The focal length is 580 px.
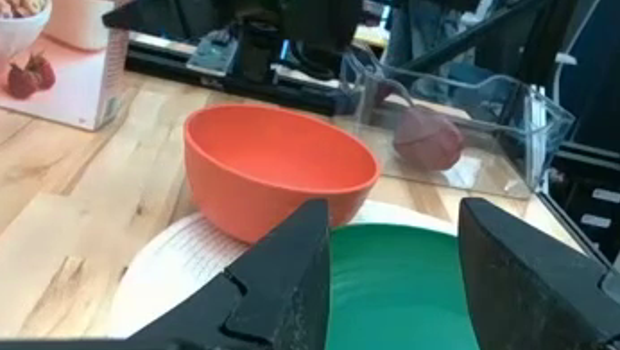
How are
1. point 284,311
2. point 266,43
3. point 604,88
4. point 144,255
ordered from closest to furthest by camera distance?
point 284,311 < point 144,255 < point 266,43 < point 604,88

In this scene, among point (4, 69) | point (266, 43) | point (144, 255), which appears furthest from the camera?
point (266, 43)

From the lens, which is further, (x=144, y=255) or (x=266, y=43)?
(x=266, y=43)

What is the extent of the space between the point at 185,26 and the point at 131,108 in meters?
0.210

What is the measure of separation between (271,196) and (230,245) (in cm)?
7.6

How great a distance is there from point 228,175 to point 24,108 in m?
0.288

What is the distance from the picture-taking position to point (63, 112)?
563 millimetres

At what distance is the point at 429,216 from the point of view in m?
0.578

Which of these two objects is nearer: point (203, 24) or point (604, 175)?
point (203, 24)

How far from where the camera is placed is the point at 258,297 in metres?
0.070

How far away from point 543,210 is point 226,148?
395mm

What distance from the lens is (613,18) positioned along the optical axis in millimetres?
3365

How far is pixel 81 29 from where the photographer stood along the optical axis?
535 millimetres

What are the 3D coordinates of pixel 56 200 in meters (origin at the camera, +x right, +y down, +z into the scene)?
(-0.189, 0.018, 0.447)

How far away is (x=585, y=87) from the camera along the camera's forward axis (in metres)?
3.528

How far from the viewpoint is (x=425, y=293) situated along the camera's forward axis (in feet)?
1.356

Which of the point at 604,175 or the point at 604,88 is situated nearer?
the point at 604,175

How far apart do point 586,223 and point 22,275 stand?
2.552 ft

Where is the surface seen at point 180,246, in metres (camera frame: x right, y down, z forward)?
(-0.092, 0.050, 0.426)

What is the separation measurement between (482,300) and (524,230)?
13 mm

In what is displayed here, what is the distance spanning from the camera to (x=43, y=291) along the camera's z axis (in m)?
0.360

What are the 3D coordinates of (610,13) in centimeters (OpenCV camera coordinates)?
(184.7, -98.9, 338.5)

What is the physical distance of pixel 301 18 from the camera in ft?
1.450
